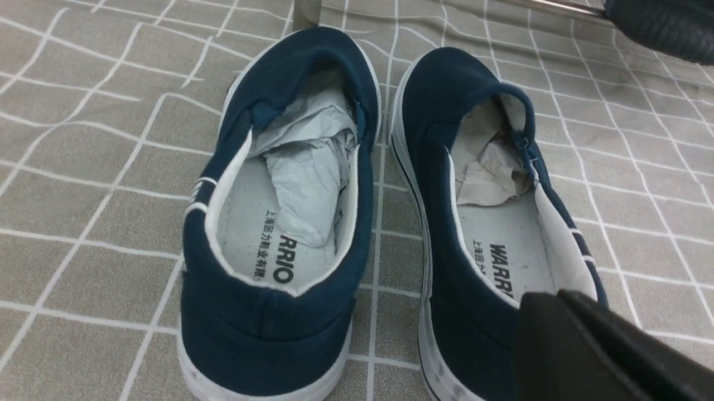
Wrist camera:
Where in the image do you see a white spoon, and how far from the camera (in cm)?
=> I can't see the white spoon here.
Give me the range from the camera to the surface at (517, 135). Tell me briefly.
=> About 26.5 cm from the camera.
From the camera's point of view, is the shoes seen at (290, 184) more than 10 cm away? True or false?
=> True
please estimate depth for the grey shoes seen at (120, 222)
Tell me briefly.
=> I can't see the grey shoes here.
